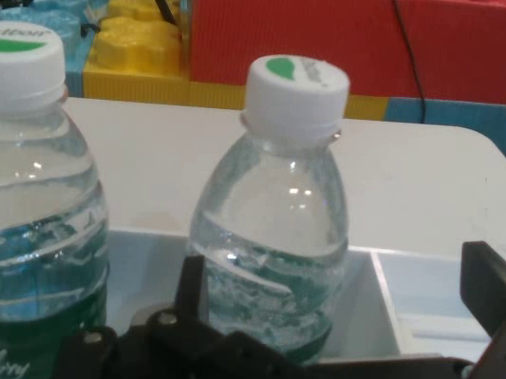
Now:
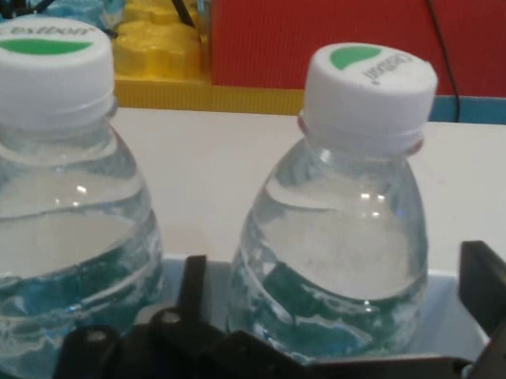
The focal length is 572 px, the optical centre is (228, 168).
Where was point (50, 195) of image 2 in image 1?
[11, 168]
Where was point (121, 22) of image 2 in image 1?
[104, 17]
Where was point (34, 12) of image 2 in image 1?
[20, 5]
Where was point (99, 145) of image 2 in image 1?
[52, 126]
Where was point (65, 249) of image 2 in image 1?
[21, 211]
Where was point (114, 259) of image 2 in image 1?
[63, 222]
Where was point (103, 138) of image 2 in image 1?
[56, 120]
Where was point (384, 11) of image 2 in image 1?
[355, 16]
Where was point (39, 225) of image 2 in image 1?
[0, 190]
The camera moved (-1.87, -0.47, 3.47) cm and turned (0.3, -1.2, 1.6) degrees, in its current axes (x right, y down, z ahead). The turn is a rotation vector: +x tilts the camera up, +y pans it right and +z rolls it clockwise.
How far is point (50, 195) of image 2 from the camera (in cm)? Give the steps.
Match in image 1: (11, 168)
Lens distortion: small
Corrected for the turn = (11, 168) rotated by (-0.3, 1.2, -1.6) degrees = (25, 177)
Disparity in x = 25 − 50 = -25 px
Pixels from centre = 25 − 228 = -203 px
Depth = (focal length × move right − pixels from centre × move ahead) ÷ disparity = (572 × (-1.87) − (-203) × 3.47) ÷ (-25) = (-1069.64 − (-704.41)) ÷ (-25) = -365.23 ÷ (-25) = 14.6 cm
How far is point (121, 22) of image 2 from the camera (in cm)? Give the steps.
Match in image 1: (104, 17)
Lens distortion: small
Corrected for the turn = (104, 17) rotated by (-0.3, 1.2, -1.6) degrees = (113, 24)
Disparity in x = 113 − 121 = -8 px, too small to triangulate
Estimated depth ≈ 91.8 cm
